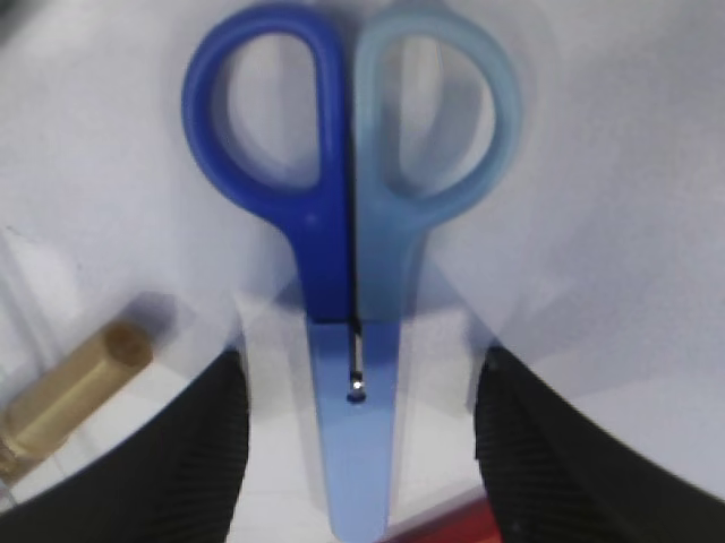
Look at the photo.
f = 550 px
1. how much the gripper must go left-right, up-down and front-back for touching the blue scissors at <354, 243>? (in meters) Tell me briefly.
About 0.001 m left, 0.033 m up and 0.009 m back.
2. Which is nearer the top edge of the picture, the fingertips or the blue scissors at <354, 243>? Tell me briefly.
The blue scissors at <354, 243> is closer to the top edge than the fingertips.
